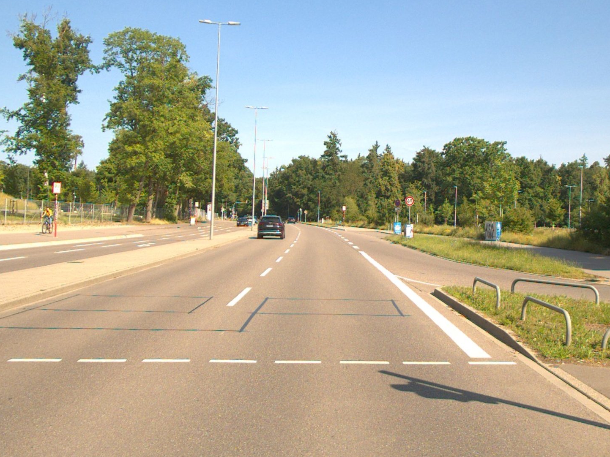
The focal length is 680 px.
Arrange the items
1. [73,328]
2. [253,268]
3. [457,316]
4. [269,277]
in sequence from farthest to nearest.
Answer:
[253,268] > [269,277] > [457,316] > [73,328]

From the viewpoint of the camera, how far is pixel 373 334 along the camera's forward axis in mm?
9225

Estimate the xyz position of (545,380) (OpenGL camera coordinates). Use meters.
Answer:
(2.38, -1.43, -6.64)

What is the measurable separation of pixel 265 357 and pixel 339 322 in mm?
2749

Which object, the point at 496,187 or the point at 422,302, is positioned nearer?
the point at 422,302

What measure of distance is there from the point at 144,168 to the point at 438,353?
73164 mm

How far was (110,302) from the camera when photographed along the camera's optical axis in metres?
12.3

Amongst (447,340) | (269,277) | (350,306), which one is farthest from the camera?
(269,277)

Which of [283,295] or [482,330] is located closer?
[482,330]

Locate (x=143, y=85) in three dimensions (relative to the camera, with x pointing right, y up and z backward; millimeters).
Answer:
(-17498, 14835, -74961)

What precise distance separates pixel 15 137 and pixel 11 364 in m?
72.4

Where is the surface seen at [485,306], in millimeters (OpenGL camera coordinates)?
(2987, -1226, -11199)

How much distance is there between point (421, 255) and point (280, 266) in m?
10.6

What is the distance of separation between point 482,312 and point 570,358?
3143 millimetres

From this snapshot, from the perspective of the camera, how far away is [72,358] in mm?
7564

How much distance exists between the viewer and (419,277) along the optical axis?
59.9 feet

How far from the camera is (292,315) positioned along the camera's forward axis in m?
11.0

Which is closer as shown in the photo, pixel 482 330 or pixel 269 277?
pixel 482 330

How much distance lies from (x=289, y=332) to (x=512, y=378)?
351 cm

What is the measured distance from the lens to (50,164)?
2983 inches

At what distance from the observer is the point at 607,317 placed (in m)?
9.91

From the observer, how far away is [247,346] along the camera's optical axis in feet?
27.6

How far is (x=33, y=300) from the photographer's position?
40.3ft
